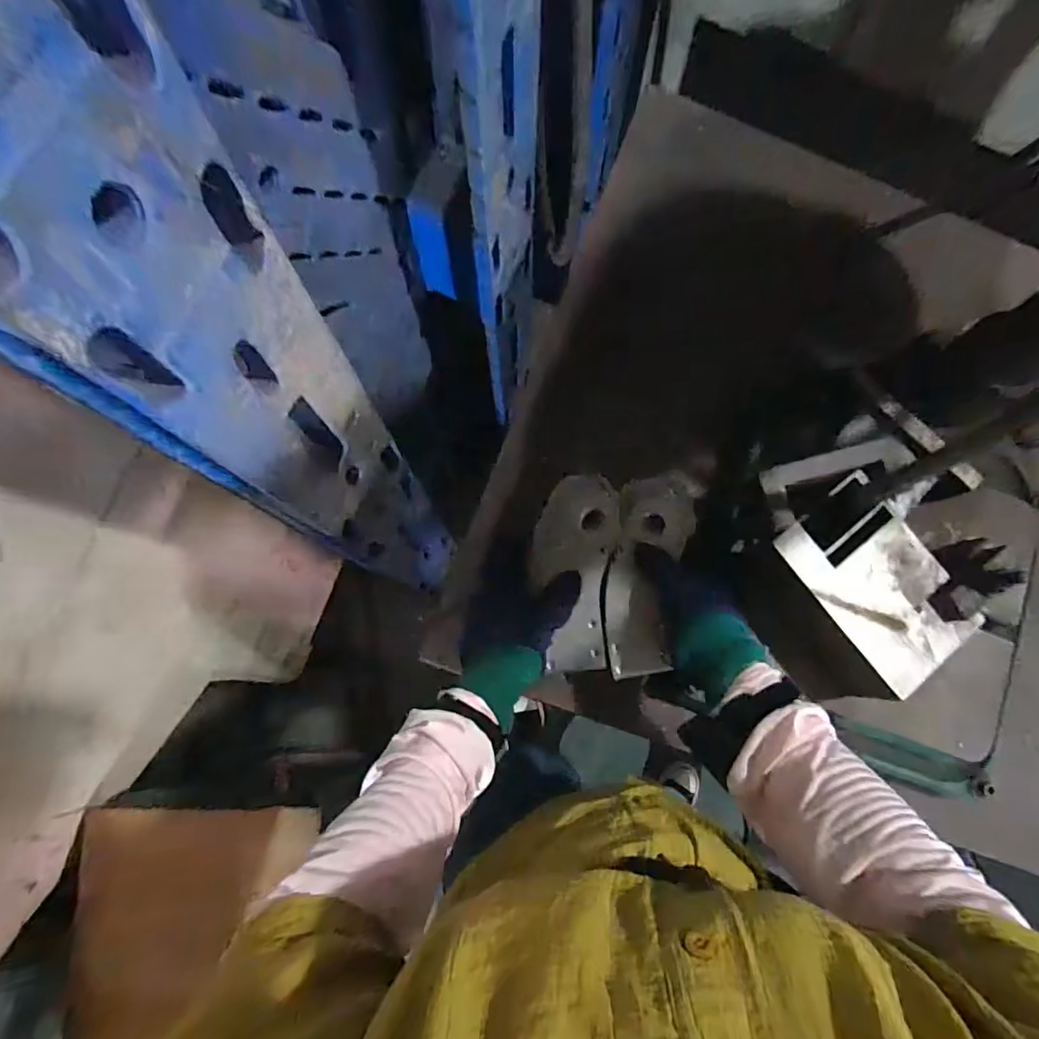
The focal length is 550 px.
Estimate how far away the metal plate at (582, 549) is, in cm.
52.8
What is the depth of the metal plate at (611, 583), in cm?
52.8
